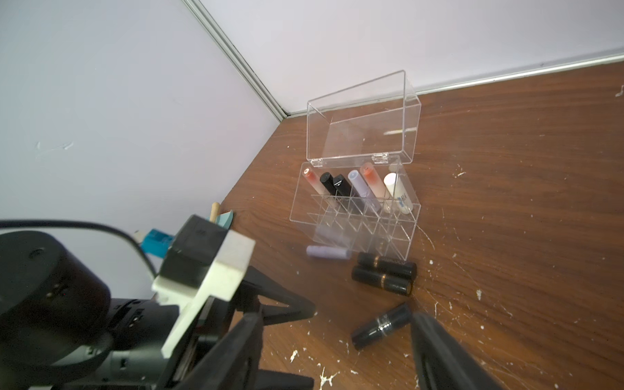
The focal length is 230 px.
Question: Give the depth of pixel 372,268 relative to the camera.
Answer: 31.7 cm

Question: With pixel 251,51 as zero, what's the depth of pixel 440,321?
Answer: -48.5 cm

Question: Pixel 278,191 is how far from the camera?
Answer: 61.6 cm

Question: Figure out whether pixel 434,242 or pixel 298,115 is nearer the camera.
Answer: pixel 434,242

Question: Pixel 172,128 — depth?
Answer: 69.2 cm

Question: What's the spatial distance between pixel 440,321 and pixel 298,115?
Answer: 73.8 cm

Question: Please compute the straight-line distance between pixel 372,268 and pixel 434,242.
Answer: 8.9 cm

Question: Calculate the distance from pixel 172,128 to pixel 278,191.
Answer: 36.9 cm

